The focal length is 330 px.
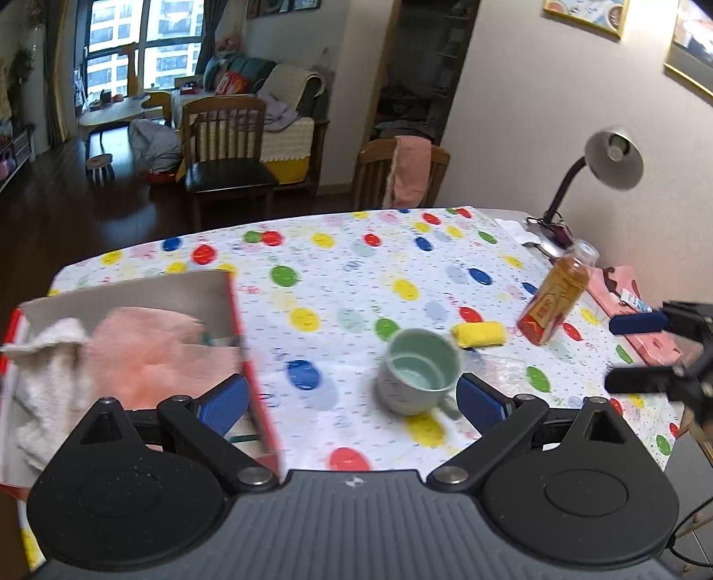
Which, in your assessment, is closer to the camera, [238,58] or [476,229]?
[476,229]

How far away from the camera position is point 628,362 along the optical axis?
0.501 meters

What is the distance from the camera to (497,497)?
4.6 centimetres

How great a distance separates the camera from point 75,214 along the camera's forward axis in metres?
1.696

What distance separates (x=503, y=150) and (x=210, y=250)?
1006mm

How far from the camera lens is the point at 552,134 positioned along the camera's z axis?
2.718 ft

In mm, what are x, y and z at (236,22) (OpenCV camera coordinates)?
(-1511, -3512, 3005)

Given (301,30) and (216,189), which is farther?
(301,30)

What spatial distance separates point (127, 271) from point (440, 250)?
22.62 inches

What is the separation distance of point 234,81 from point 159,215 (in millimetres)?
1594

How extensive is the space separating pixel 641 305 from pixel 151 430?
1.002 m

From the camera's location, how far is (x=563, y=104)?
755 millimetres

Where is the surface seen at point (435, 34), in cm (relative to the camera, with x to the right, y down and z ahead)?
(85.4, -276.0, 264.1)

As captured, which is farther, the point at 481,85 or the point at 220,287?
the point at 481,85

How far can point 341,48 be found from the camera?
1617 millimetres

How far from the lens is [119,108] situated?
226.8 cm

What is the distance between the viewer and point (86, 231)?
158.7 cm

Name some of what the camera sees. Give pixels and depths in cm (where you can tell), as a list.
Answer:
- tilted orange bottle [557, 299]: 44.0 cm
- pink mesh puff [152, 353]
- green mug [419, 370]: 39.2 cm
- yellow soft roll [479, 335]: 46.1 cm
- white towel [45, 362]
- spotted tablecloth [357, 277]: 53.6 cm
